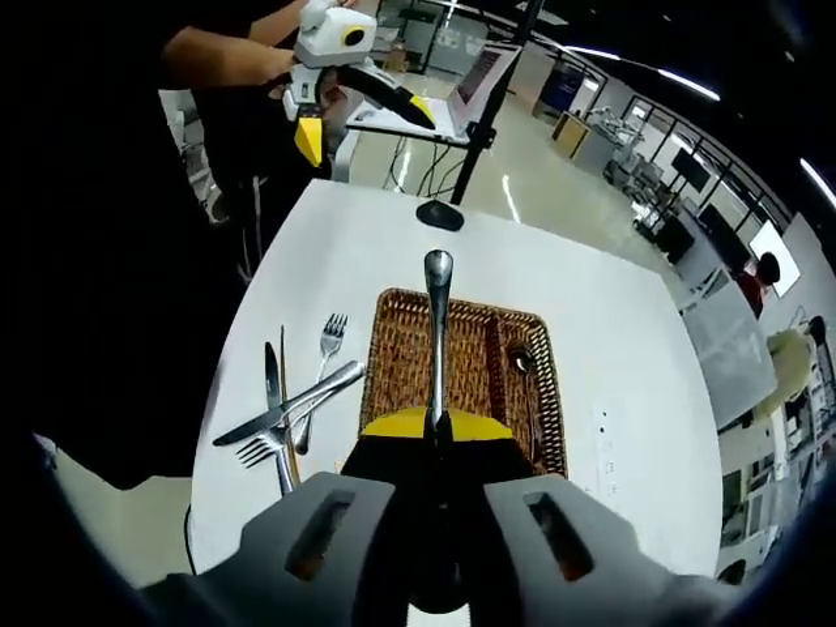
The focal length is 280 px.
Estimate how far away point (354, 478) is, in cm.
6.1
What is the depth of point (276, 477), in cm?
22.3
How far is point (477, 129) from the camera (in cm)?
64.6
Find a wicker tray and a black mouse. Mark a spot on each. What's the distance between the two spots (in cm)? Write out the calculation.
Wicker tray: pixel (486, 385), depth ≈ 36.5 cm
Black mouse: pixel (436, 214), depth ≈ 54.8 cm
Gap across the image ≈ 29.5 cm
Depth gap = 54.8 - 36.5 = 18.3 cm
Distance = sqrt(gap across the image^2 + depth gap^2) = sqrt(29.5^2 + 18.3^2) = 34.7 cm
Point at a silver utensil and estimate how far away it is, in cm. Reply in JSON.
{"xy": [335, 327], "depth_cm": 36.5}
